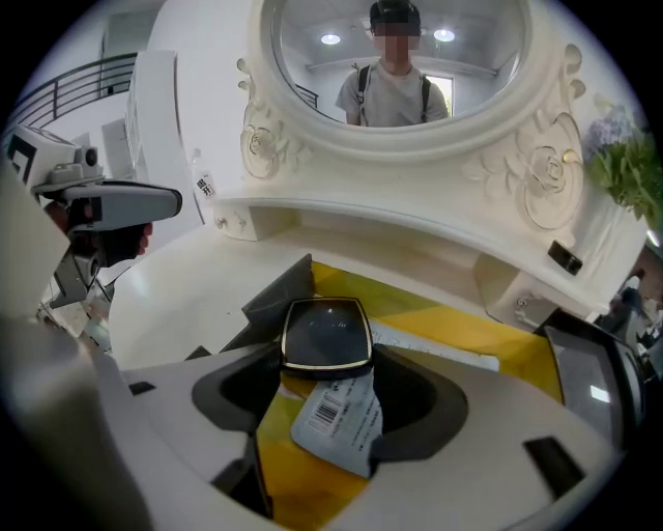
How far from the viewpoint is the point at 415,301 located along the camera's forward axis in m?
0.11

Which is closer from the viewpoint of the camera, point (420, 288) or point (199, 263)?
point (420, 288)

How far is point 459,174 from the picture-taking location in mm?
157

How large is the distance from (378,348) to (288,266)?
175 millimetres

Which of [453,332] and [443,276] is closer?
[453,332]

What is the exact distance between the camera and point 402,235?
0.25 m

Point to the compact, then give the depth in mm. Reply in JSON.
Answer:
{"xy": [327, 335], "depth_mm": 103}

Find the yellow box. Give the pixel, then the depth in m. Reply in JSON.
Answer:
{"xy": [436, 324], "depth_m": 0.109}

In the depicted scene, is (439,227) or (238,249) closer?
(439,227)

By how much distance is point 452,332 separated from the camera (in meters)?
0.10

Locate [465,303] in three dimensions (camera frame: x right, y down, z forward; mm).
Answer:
(174, 44, 157)

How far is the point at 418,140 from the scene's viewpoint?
0.15m

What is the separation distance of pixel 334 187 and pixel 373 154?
0.09 meters

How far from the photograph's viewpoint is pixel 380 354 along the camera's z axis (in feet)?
0.27

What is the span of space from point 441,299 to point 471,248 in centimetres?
8.1

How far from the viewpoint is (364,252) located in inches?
9.88

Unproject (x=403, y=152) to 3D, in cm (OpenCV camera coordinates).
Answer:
(10.5, -15.8, 17.4)

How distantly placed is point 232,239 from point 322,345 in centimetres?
31.6

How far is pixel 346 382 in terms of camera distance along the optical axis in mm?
96
